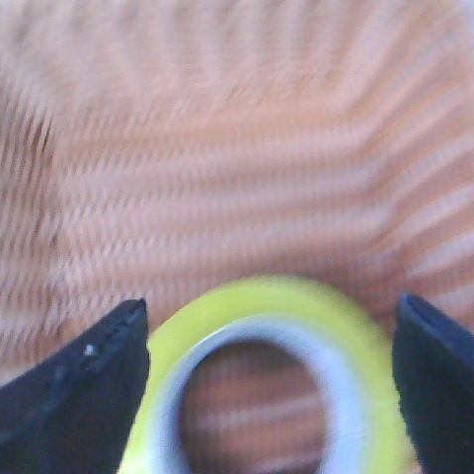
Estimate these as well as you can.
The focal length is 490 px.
Pushing the brown basket @ (x=161, y=152) from its right side in the image, would it travel toward the edge or the middle of the photo? Answer in JSON. Answer: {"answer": "the edge"}
If only the right half of the picture were kept, would the part of the brown basket @ (x=161, y=152) be cropped out? Answer in JSON. Answer: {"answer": "yes"}
